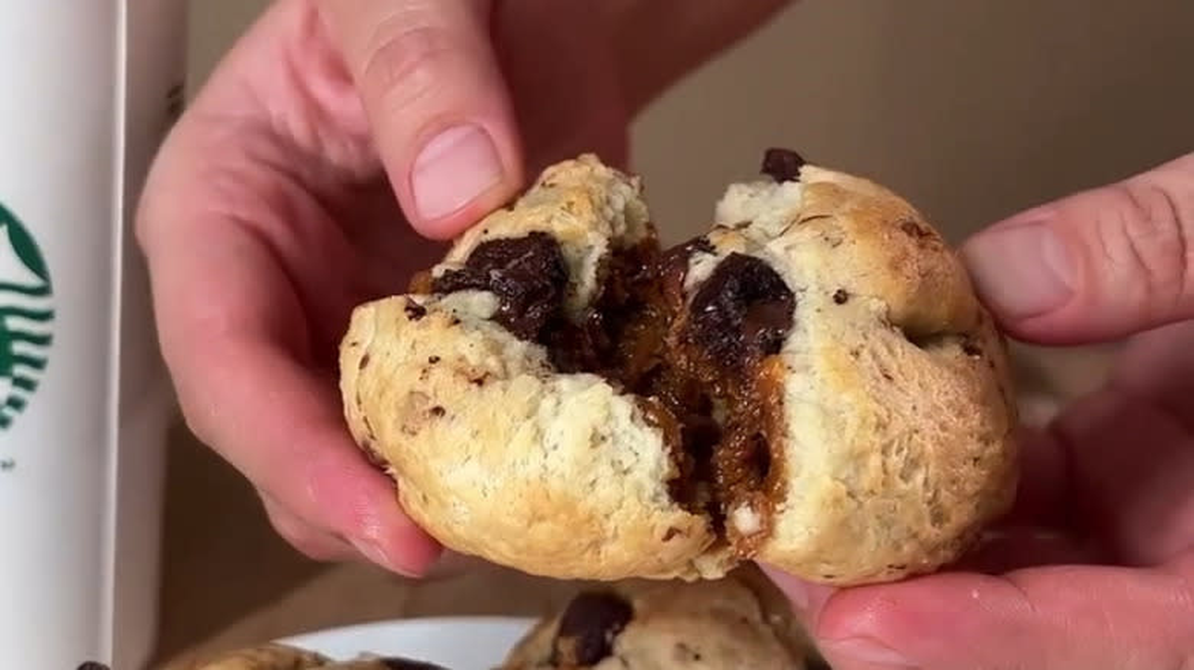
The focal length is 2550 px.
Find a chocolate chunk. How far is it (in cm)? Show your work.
Location: (515, 280)
Edge pixels: (444, 273), (565, 291)
Apparent size = sqrt((565 - 444)**2 + (291 - 273)**2) = 122 px
Real size ~ 1.8 cm
Distance from the camera = focal length * real size / apparent size = 2550 * 1.8 / 122 = 37.6 cm
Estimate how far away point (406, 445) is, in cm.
37.0
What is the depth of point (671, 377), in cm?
37.4
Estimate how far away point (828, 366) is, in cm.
36.2
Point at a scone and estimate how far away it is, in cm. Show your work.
Location: (689, 384)
Edge pixels: (345, 380), (1011, 393)
Apparent size = sqrt((1011 - 345)**2 + (393 - 380)**2) = 666 px
Real size ~ 9.6 cm
Distance from the camera = focal length * real size / apparent size = 2550 * 9.6 / 666 = 36.8 cm
